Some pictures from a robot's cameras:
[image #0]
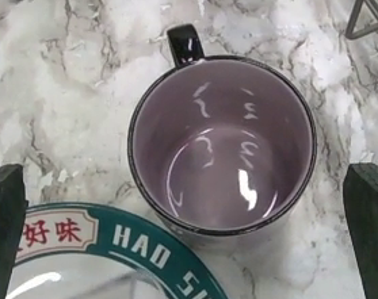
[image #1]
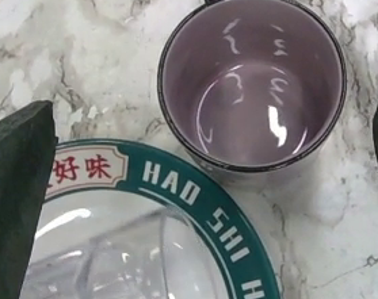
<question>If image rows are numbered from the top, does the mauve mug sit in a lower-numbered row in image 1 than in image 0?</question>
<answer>yes</answer>
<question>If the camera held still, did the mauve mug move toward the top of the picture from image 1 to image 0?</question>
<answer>no</answer>
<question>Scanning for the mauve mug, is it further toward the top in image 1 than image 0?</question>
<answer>yes</answer>
